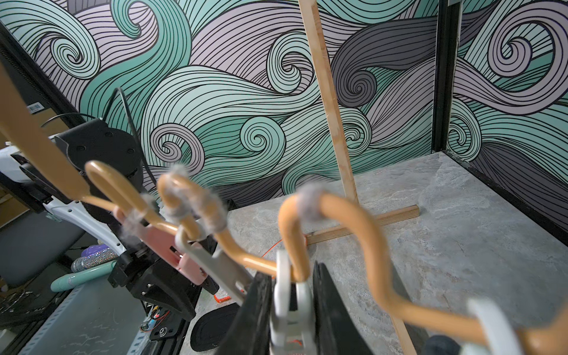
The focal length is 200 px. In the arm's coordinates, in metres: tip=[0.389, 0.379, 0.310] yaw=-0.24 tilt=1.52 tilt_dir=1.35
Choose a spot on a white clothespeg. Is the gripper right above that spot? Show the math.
White clothespeg: at (305, 301)
Going straight down, the gripper lands at: (290, 289)
Offset right in the picture ≈ 0.010 m
Offset up in the picture ≈ -0.014 m
Picture right, in the arm's axes = (cos(yaw), sin(yaw)) = (cos(-0.24), sin(-0.24)) = (0.971, -0.238)
Picture up, in the arm's axes = (-sin(yaw), cos(yaw)) = (0.238, 0.971)
Move = offset right * picture right + offset up * picture up = 0.010 * (0.971, -0.238) + (-0.014) * (0.238, 0.971) = (0.006, -0.016) m
Goal = tip + move = (0.389, 0.379) + (0.006, -0.016) = (0.395, 0.363) m
Distance to move = sqrt(0.006^2 + (-0.016)^2) = 0.017 m
Lined up (within 0.02 m)? 0.017 < 0.02, so yes
